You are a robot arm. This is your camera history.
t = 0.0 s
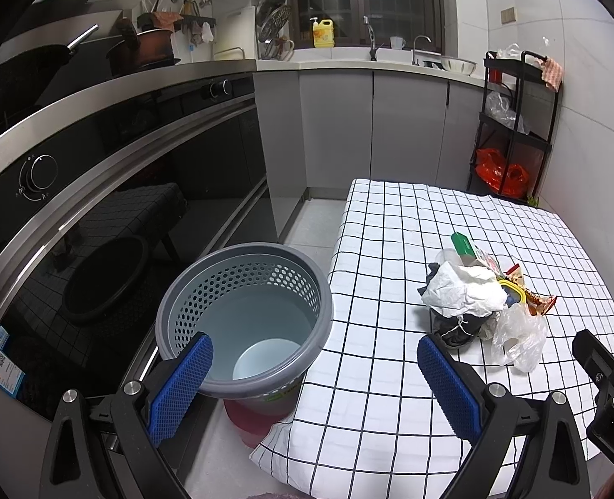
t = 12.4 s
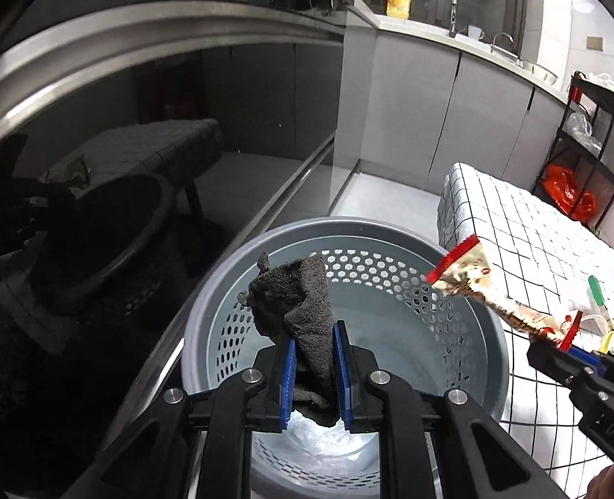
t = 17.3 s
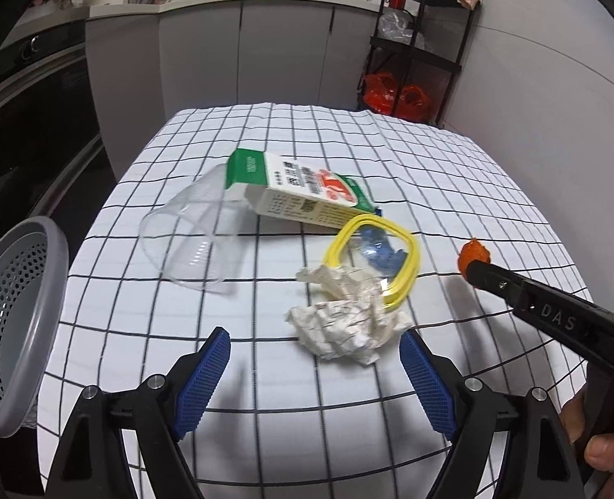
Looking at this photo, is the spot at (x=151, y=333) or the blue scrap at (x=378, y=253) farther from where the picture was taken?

The blue scrap at (x=378, y=253), I'd say.

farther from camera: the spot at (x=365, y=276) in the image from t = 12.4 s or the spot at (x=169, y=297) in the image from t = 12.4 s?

The spot at (x=365, y=276) in the image from t = 12.4 s sits farther back.

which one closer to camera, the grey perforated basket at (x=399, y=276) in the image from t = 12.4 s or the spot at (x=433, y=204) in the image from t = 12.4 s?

That's the grey perforated basket at (x=399, y=276) in the image from t = 12.4 s.

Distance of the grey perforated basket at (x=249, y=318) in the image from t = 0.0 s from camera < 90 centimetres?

Yes

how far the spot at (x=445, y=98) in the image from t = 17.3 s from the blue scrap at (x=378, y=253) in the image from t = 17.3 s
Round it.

Somewhere around 80 centimetres.

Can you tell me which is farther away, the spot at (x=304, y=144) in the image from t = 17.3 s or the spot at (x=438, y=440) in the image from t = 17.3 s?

The spot at (x=304, y=144) in the image from t = 17.3 s is more distant.

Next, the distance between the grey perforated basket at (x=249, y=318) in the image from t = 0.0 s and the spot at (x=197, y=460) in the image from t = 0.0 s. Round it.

~47 centimetres

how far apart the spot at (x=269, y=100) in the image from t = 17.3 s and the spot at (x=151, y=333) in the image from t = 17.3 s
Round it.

Estimated: 108 centimetres.

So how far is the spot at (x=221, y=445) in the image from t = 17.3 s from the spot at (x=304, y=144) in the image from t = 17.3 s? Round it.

The distance is about 35 centimetres.

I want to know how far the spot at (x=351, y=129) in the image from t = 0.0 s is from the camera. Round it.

It's 114 centimetres away.

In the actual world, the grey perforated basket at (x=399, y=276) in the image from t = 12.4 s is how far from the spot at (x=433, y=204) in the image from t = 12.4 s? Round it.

Looks like 99 centimetres.

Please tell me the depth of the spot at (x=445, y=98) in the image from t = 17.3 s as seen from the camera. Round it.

It's 65 centimetres away.

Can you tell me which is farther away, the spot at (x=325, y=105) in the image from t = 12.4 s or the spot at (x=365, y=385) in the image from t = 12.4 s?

It would be the spot at (x=325, y=105) in the image from t = 12.4 s.

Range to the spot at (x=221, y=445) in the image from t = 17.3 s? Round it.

11 centimetres, roughly.

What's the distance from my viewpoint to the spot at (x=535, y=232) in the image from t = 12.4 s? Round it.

Roughly 32 centimetres from the viewpoint.

